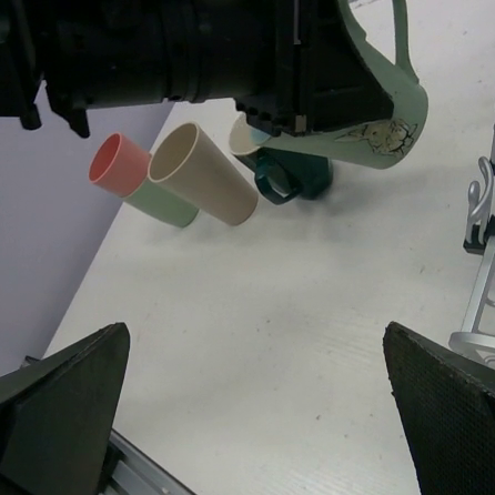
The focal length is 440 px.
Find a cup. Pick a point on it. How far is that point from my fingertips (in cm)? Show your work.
Where the fingertips would meet: at (253, 317), depth ≈ 14.9 cm
Cup: at (121, 163), depth ≈ 56.6 cm
Forward = object depth - fingertip depth = 56.6 - 14.9 = 41.7 cm
Right of the fingertips ≈ -17.5 cm
Down from the fingertips ≈ -14.9 cm
Total distance = sqrt(forward^2 + right^2 + down^2) = sqrt(41.7^2 + (-17.5)^2 + (-14.9)^2) = 47.6 cm
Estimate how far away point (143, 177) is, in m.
0.59
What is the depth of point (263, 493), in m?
0.39
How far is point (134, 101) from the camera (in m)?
0.23
